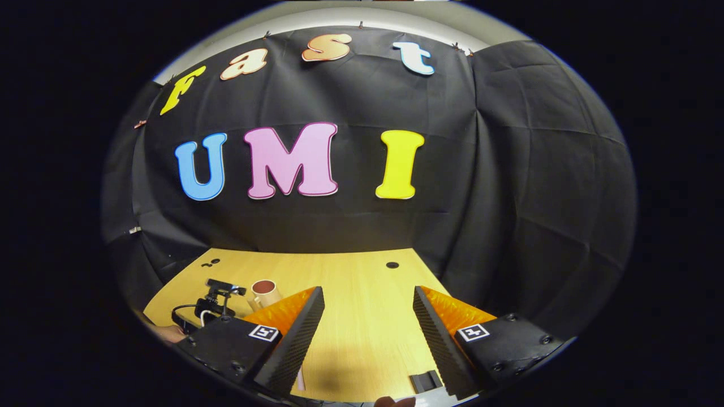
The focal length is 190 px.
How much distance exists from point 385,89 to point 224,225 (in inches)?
37.75

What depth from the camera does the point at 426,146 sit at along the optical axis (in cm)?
67.7

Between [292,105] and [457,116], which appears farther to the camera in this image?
[457,116]

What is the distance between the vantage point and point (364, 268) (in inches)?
26.93

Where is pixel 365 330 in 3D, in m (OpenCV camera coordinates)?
(0.006, 0.351, 0.368)

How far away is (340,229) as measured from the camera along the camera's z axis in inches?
29.63

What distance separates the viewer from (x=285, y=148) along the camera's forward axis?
0.592 metres

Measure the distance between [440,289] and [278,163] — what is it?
0.770m

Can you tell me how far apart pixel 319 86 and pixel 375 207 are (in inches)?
23.75

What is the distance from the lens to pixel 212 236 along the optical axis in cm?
67.7

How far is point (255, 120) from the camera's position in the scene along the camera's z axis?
0.522 m

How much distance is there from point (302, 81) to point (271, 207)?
592mm

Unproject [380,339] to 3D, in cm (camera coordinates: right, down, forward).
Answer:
(4.4, 35.8, 33.3)

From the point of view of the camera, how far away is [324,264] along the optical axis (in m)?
0.711

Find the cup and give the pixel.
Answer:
[266, 291]

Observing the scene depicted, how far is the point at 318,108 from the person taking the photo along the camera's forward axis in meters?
0.564

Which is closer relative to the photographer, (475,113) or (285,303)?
(285,303)

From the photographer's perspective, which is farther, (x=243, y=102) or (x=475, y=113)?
(x=475, y=113)
